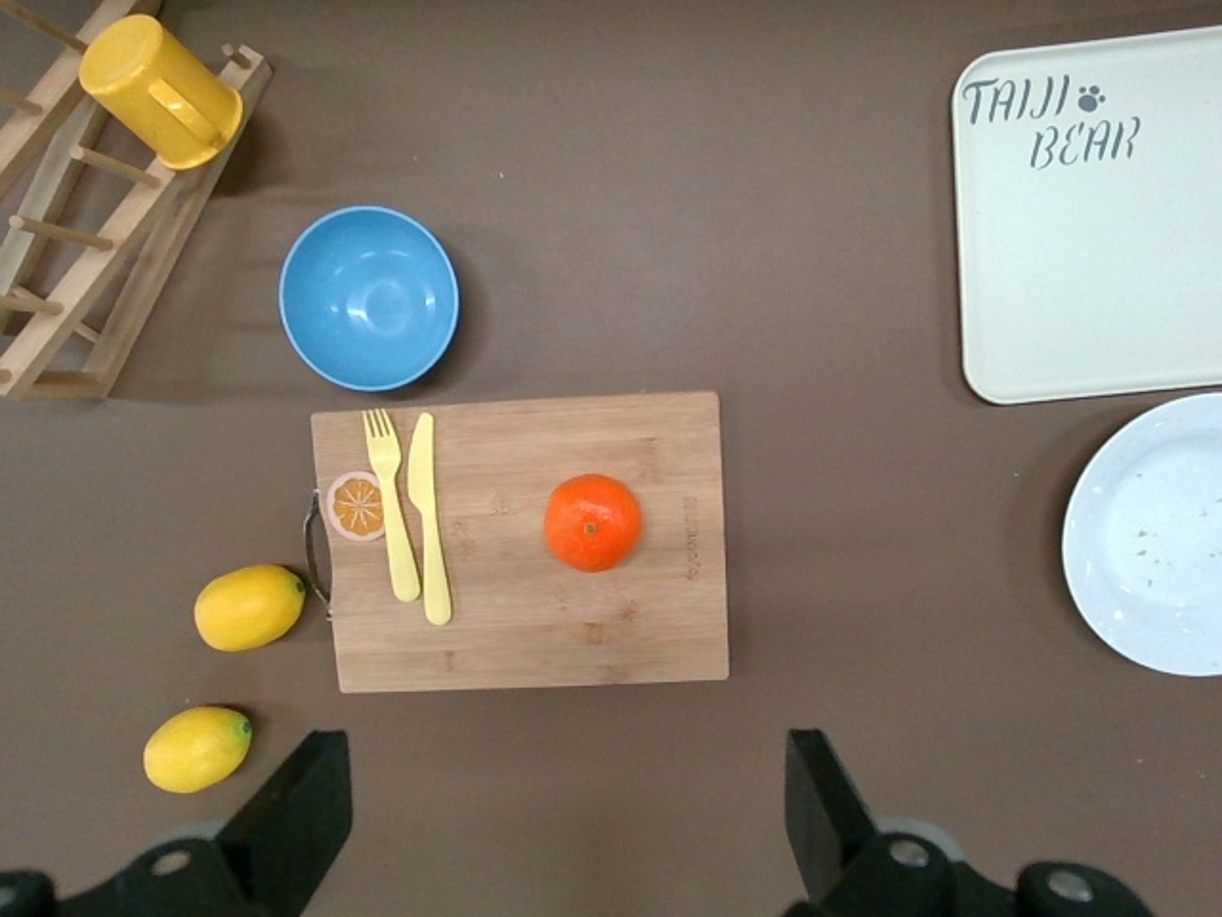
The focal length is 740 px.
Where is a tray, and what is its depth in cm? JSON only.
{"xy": [1089, 176], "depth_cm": 56.5}
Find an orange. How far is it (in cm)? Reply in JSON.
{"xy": [592, 520], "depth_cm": 53.9}
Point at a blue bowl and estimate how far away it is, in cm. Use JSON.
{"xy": [367, 277], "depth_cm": 58.0}
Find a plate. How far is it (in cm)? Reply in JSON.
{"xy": [1142, 520], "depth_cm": 59.3}
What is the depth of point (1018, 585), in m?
0.61
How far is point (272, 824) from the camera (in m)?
0.12
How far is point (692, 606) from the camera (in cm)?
60.2
